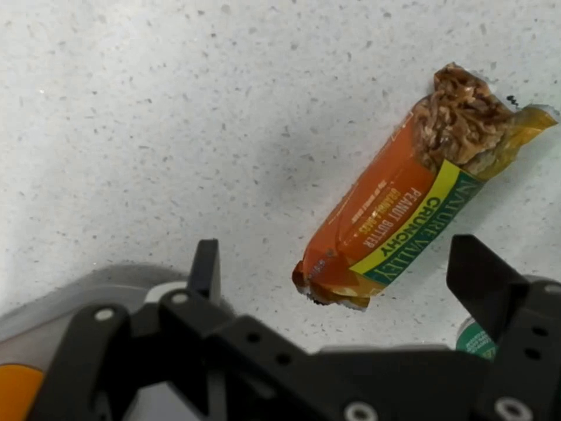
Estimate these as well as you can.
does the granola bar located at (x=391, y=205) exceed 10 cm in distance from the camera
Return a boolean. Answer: true
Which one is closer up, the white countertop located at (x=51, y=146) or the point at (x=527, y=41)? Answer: point at (x=527, y=41)
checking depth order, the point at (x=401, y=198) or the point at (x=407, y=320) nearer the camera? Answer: point at (x=401, y=198)
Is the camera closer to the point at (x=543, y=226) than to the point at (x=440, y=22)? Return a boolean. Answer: false
